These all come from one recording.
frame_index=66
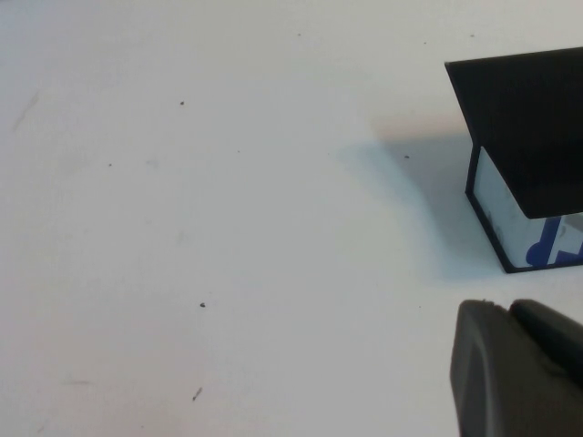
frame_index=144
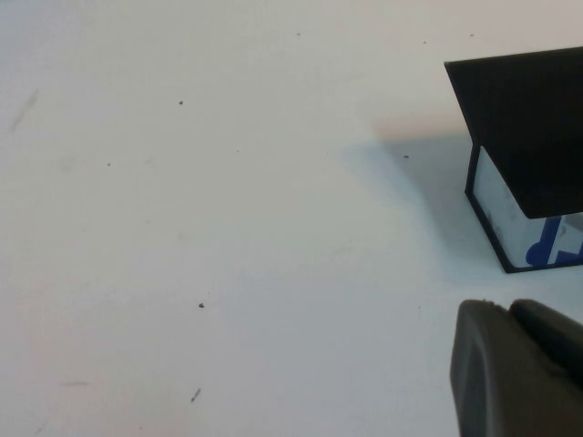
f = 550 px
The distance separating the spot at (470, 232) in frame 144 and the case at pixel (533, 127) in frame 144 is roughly 6.5 cm.
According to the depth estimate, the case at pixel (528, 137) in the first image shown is 28.2 cm from the camera.
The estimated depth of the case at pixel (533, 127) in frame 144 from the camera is 28.4 cm.
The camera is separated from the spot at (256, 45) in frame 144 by 46.9 cm.
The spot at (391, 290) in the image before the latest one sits 29.0 cm from the camera.
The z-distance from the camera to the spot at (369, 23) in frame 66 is 48.2 cm.
